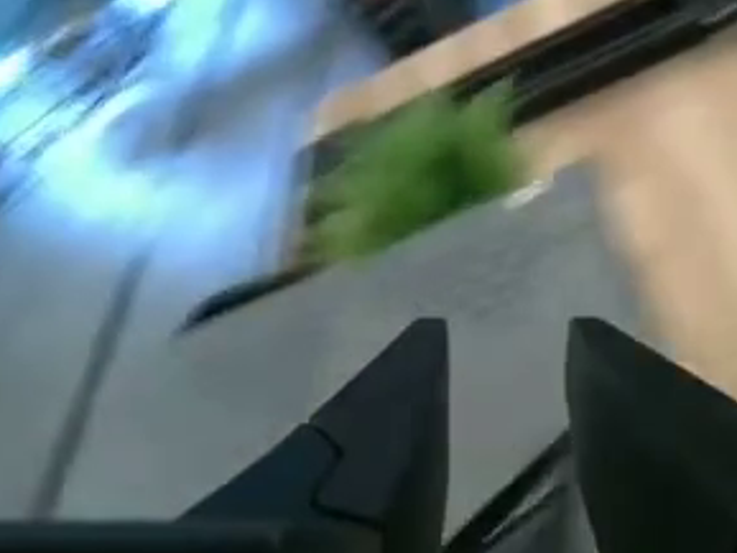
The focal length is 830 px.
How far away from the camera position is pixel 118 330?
7.969ft

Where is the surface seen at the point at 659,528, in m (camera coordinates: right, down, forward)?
(0.026, 0.023, 0.074)

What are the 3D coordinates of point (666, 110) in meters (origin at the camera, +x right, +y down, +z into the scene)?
(0.186, -0.103, 0.493)

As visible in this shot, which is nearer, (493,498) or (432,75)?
(493,498)

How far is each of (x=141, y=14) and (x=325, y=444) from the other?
4.47m

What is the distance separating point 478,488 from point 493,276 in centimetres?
7.8

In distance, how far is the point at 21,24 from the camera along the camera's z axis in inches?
164.05

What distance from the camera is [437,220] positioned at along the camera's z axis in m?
0.34

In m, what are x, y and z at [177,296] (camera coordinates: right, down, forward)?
(-0.532, 0.054, 2.393)

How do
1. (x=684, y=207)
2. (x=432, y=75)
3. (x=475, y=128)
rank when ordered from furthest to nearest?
1. (x=432, y=75)
2. (x=684, y=207)
3. (x=475, y=128)

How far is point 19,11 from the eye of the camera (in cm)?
412.7

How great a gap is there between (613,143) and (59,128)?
392.9cm

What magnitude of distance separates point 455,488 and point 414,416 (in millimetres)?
161

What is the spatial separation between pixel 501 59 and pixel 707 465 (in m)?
0.59

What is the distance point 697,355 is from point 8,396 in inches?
97.65

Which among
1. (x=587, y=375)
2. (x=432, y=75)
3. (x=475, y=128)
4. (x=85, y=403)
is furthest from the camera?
(x=85, y=403)

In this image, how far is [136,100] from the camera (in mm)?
3821

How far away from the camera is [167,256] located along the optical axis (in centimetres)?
259.0

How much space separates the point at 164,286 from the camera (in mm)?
2468

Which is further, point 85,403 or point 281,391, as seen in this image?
point 85,403

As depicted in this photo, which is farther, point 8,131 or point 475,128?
point 8,131

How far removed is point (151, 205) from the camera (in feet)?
9.57

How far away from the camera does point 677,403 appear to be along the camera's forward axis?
7.8cm
